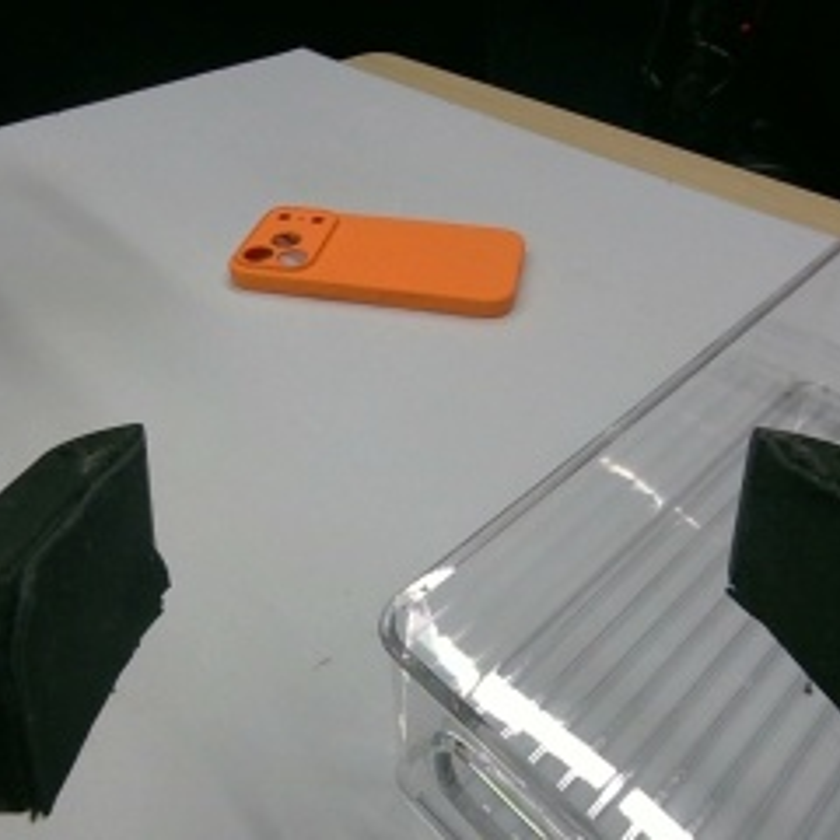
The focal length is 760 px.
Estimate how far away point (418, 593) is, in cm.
17.0
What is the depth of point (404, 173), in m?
0.503
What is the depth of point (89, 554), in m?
0.076
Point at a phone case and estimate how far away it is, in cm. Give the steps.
Location: (379, 260)
Edge pixels: (238, 245), (520, 276)
Size in the image = sqrt((520 - 238)^2 + (276 - 245)^2) = 284 px
Actual size ≈ 15.1 cm
Distance = focal length * actual size / size in the image = 760 * 15.1 / 284 = 40.4 cm
